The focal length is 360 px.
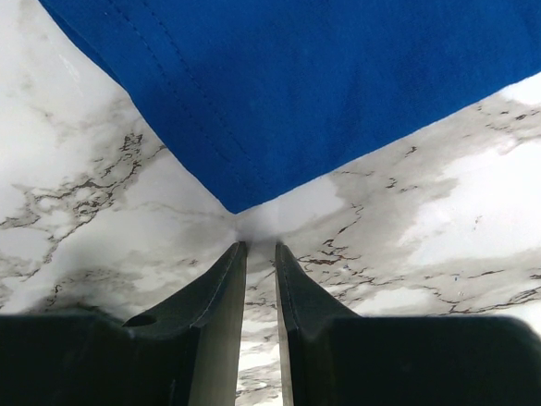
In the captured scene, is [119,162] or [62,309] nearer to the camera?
[119,162]

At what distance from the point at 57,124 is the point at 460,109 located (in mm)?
130

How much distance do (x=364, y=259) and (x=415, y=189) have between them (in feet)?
0.12

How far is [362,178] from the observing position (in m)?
0.13

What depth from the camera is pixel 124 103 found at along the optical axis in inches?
4.61

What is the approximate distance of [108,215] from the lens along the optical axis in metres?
0.14

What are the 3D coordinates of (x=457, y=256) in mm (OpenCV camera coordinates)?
(76, 22, 146)

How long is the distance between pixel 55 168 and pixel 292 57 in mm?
96

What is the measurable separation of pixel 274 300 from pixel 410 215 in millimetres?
73

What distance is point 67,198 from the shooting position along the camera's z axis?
0.464ft

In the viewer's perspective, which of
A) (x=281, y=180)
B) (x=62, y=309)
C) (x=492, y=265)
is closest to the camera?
(x=281, y=180)

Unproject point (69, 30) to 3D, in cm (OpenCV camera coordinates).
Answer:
(-5.7, -4.9, 10.3)

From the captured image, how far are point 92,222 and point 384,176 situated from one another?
116 millimetres

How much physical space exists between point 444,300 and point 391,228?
52mm

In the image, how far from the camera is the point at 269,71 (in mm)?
105

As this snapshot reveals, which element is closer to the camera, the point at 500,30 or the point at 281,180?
the point at 500,30

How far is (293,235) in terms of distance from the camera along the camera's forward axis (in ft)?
0.48

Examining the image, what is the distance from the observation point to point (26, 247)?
0.16 meters

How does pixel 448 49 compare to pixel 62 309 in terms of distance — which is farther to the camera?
pixel 62 309

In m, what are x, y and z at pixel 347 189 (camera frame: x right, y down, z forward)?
(0.028, -0.005, 0.131)

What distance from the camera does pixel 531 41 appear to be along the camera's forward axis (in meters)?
0.09

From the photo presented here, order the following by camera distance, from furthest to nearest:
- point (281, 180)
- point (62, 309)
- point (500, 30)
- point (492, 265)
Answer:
point (62, 309)
point (492, 265)
point (281, 180)
point (500, 30)

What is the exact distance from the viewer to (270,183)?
127 millimetres
